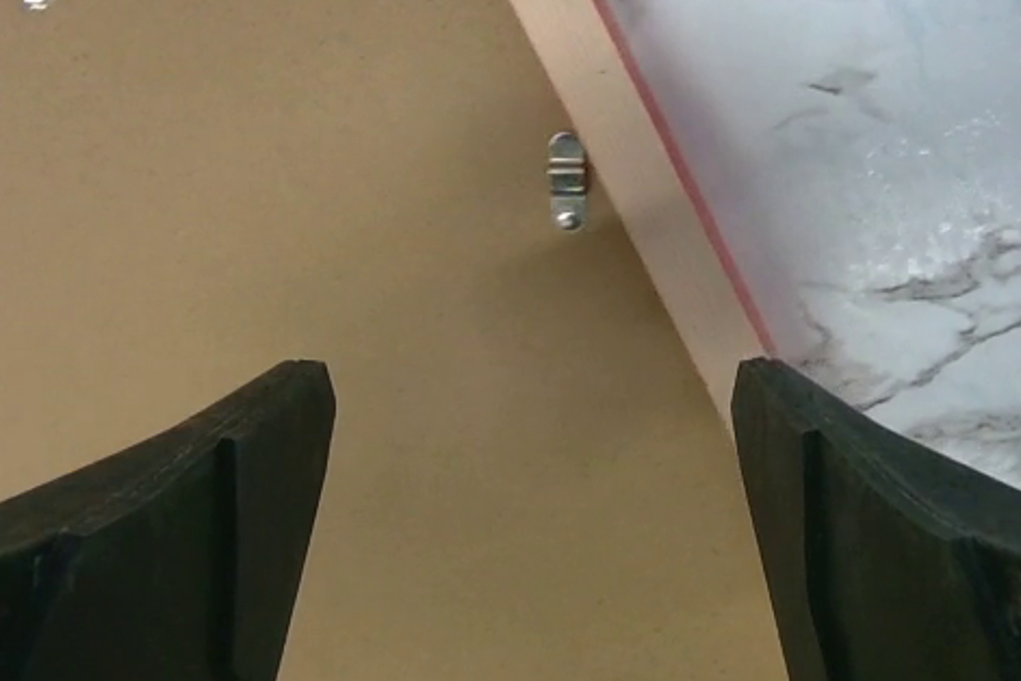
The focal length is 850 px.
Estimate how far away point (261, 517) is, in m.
0.115
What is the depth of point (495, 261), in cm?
21.0
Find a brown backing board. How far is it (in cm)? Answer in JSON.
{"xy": [254, 155], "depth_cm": 21.5}
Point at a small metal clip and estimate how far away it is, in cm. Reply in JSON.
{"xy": [569, 168], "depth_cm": 19.6}
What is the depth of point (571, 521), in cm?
22.1
